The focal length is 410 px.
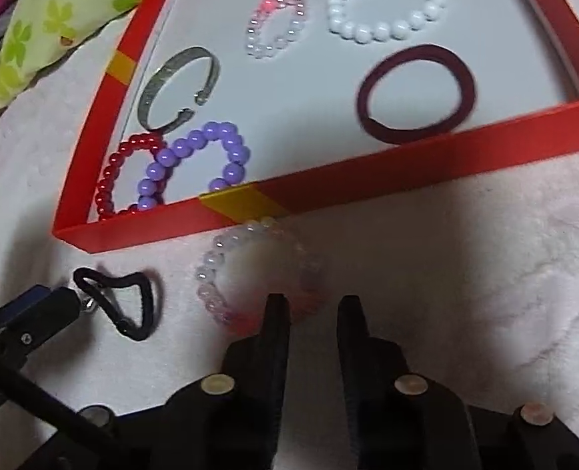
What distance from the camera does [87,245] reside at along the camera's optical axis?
0.694 feet

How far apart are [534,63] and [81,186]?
24.8 cm

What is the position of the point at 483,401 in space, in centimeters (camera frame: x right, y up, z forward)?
(5.8, -5.2, 10.7)

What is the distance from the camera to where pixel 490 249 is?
0.123 meters

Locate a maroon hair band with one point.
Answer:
(417, 105)

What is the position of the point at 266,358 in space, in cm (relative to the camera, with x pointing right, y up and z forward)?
(-0.5, -2.9, 9.3)

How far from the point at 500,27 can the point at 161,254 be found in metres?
0.192

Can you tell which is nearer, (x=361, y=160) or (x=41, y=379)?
(x=361, y=160)

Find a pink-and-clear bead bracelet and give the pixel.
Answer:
(257, 273)

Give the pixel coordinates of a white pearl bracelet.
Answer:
[387,10]

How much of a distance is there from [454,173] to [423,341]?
58 millimetres

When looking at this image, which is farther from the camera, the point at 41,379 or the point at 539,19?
the point at 41,379

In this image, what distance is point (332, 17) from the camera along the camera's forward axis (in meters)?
0.187

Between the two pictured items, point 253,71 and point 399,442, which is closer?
point 399,442

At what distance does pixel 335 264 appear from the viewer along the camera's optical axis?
0.148 meters

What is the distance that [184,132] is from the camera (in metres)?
0.217

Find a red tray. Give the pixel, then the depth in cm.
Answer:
[434,156], 12.4 cm

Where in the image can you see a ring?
[120,301]

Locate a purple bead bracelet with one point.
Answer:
[194,167]

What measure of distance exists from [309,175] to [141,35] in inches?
9.46

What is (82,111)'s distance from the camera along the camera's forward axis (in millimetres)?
323

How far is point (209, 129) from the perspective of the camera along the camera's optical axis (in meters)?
0.197

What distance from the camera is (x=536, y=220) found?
0.387 feet
